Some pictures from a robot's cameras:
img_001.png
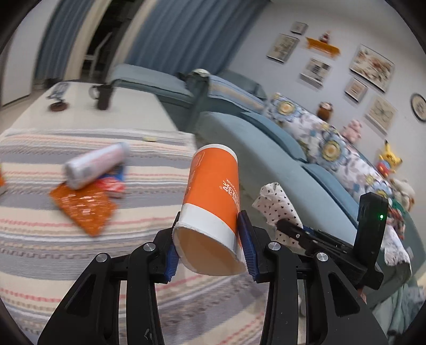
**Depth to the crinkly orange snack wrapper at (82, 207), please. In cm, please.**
19.4 centimetres

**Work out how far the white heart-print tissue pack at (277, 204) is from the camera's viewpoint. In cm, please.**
21.2 centimetres

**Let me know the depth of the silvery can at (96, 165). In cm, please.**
22.7 centimetres

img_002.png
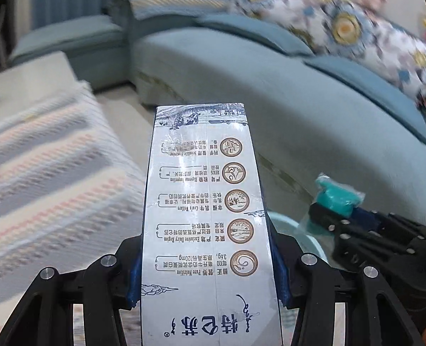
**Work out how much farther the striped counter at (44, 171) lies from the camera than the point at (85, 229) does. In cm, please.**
4.2 centimetres

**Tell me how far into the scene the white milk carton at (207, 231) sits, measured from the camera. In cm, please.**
9.3 centimetres

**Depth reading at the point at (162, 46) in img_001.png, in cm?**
155.2 centimetres

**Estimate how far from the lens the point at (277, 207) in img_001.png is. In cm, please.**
21.2 centimetres

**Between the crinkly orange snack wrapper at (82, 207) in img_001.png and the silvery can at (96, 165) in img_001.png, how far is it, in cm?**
7.6 centimetres

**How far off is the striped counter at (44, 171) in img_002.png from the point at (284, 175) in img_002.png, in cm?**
60.5 centimetres

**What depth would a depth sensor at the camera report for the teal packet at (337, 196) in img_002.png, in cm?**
16.5 centimetres

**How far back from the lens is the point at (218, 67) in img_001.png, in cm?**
215.3 centimetres

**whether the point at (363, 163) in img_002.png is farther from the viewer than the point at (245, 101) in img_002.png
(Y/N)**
N

